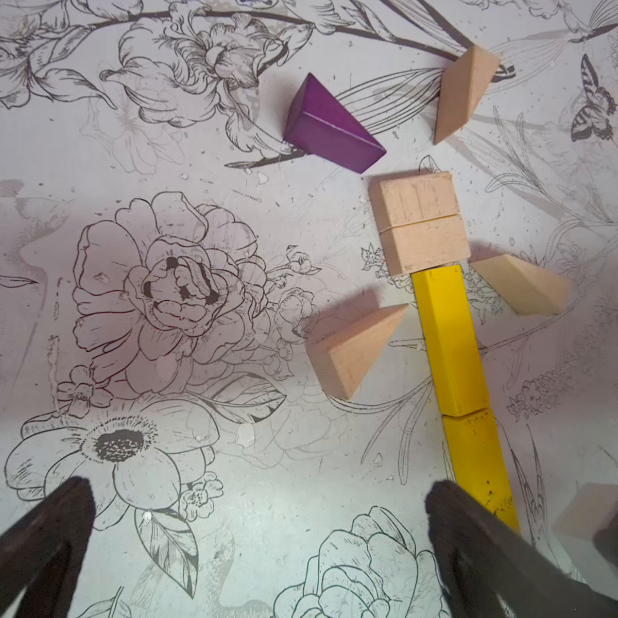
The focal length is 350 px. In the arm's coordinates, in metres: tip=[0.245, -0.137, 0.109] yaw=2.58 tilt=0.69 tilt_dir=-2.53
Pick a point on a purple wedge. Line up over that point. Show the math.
Purple wedge: at (330, 131)
Where the gripper would land: (206, 432)
Gap right in the picture ≈ 0.063 m
Gap up in the picture ≈ 0.159 m
Picture right, in the arm's axes = (cos(yaw), sin(yaw)) = (cos(2.58), sin(2.58)) = (-0.846, 0.533)
Picture up, in the arm's axes = (-sin(yaw), cos(yaw)) = (-0.533, -0.846)
Move = gap right * picture right + gap up * picture up = 0.063 * (-0.846, 0.533) + 0.159 * (-0.533, -0.846) = (-0.138, -0.101) m
Goal = tip + move = (0.245, -0.137) + (-0.138, -0.101) = (0.107, -0.238) m
Distance to move = sqrt((-0.138)^2 + (-0.101)^2) = 0.171 m
Already lined up (within 0.02 m)? 0.171 >= 0.02, so no
